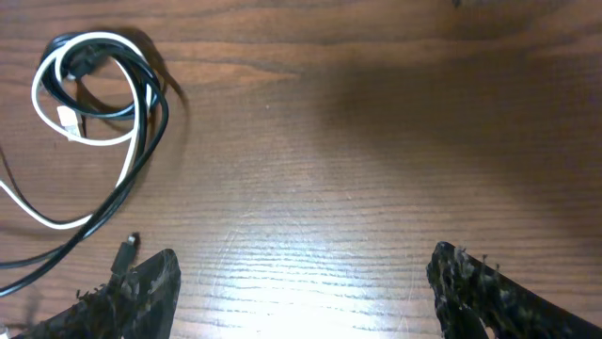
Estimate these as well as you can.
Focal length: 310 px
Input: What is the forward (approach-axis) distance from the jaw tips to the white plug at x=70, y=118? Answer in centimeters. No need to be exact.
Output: 15cm
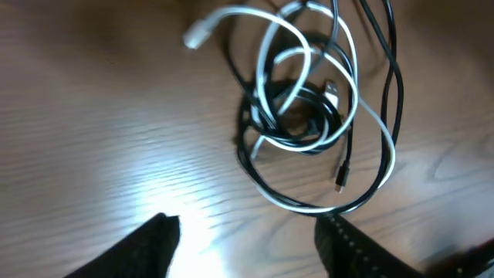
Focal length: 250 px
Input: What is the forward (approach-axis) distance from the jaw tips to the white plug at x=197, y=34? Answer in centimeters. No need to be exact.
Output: 11cm
